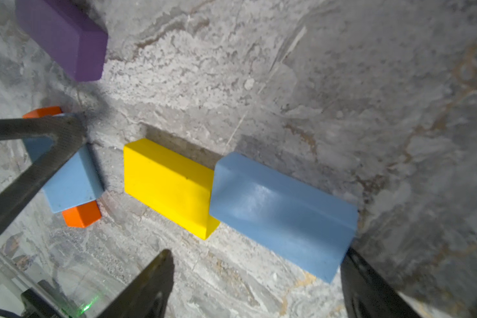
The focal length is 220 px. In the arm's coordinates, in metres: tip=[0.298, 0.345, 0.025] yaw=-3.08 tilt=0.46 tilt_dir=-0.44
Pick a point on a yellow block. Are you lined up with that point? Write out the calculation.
Yellow block: pixel (168, 181)
Where the gripper would land: (275, 238)
Offset right in the image ≈ -0.050 m
Offset up in the image ≈ 0.026 m
Image right, in the arm's axes = (cos(yaw), sin(yaw)) = (cos(-3.08), sin(-3.08)) = (-0.998, -0.062)
Image up, in the arm's axes = (-sin(yaw), cos(yaw)) = (0.062, -0.998)
Move = offset right * image right + offset up * image up = -0.050 * (-0.998, -0.062) + 0.026 * (0.062, -0.998) = (0.052, -0.023) m
New position = tip + move = (0.298, 0.345) + (0.052, -0.023) = (0.350, 0.322) m
Distance to move = sqrt(0.052^2 + (-0.023)^2) = 0.057 m
Lined up (within 0.02 m)? 0.057 >= 0.02, so no
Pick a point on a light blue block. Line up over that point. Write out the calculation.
Light blue block: pixel (295, 219)
Where the gripper would land: (275, 238)
Offset right in the image ≈ 0.015 m
Offset up in the image ≈ 0.024 m
Image right, in the arm's axes = (cos(yaw), sin(yaw)) = (cos(-3.08), sin(-3.08)) = (-0.998, -0.062)
Image up, in the arm's axes = (-sin(yaw), cos(yaw)) = (0.062, -0.998)
Move = offset right * image right + offset up * image up = 0.015 * (-0.998, -0.062) + 0.024 * (0.062, -0.998) = (-0.013, -0.025) m
New position = tip + move = (0.298, 0.345) + (-0.013, -0.025) = (0.285, 0.320) m
Distance to move = sqrt((-0.013)^2 + (-0.025)^2) = 0.028 m
Lined up to begin with (within 0.02 m)? 0.028 >= 0.02, so no
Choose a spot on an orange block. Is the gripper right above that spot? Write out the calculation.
Orange block: pixel (82, 215)
Where the gripper would land: (275, 238)
Offset right in the image ≈ -0.153 m
Offset up in the image ≈ -0.023 m, after correcting for the viewing angle (in raw pixels, the point is above the landing spot)
Image right, in the arm's axes = (cos(yaw), sin(yaw)) = (cos(-3.08), sin(-3.08)) = (-0.998, -0.062)
Image up, in the arm's axes = (-sin(yaw), cos(yaw)) = (0.062, -0.998)
Move = offset right * image right + offset up * image up = -0.153 * (-0.998, -0.062) + (-0.023) * (0.062, -0.998) = (0.151, 0.032) m
New position = tip + move = (0.298, 0.345) + (0.151, 0.032) = (0.449, 0.377) m
Distance to move = sqrt(0.151^2 + 0.032^2) = 0.154 m
Lined up (within 0.02 m)? 0.154 >= 0.02, so no
